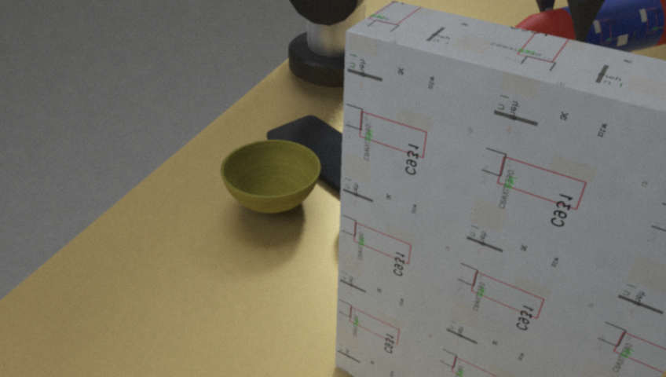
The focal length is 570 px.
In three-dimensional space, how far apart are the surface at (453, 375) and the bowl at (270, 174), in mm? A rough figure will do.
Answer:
They're about 330 mm apart.
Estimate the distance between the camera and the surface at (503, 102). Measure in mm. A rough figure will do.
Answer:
Around 256 mm.
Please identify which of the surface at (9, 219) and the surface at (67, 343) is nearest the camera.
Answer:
Going with the surface at (67, 343).
